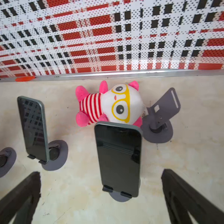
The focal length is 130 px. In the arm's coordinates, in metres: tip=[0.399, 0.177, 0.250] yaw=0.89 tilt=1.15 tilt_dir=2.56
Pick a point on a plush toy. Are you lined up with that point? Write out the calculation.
Plush toy: at (111, 104)
Spot straight below the gripper: (123, 202)
Error right in the picture ≈ 0.000 m
Error up in the picture ≈ 0.191 m
Picture right, in the arm's axes = (cos(yaw), sin(yaw)) = (cos(0.89), sin(0.89)) = (0.629, 0.777)
Picture up, in the arm's axes = (-sin(yaw), cos(yaw)) = (-0.777, 0.629)
Move = error right × picture right + error up × picture up = 0.000 × (0.629, 0.777) + 0.191 × (-0.777, 0.629) = (-0.148, 0.120) m
New position = tip + move = (0.399, 0.177) + (-0.148, 0.120) = (0.251, 0.297) m
Length of the move = √((-0.148)² + 0.120²) = 0.191 m
Lined up (within 0.02 m)? 0.191 ≥ 0.02, so no
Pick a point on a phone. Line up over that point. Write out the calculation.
Phone: at (119, 161)
Spot straight below the gripper: (123, 202)
Error right in the picture ≈ 0.008 m, after correcting for the viewing angle (in raw pixels, the point is left of the landing spot)
Error up in the picture ≈ 0.045 m
Picture right, in the arm's axes = (cos(yaw), sin(yaw)) = (cos(0.89), sin(0.89)) = (0.629, 0.777)
Picture up, in the arm's axes = (-sin(yaw), cos(yaw)) = (-0.777, 0.629)
Move = error right × picture right + error up × picture up = 0.008 × (0.629, 0.777) + 0.045 × (-0.777, 0.629) = (-0.030, 0.035) m
New position = tip + move = (0.399, 0.177) + (-0.030, 0.035) = (0.369, 0.212) m
Length of the move = √((-0.030)² + 0.035²) = 0.046 m
Lined up before moving (within 0.02 m)? 0.046 ≥ 0.02, so no
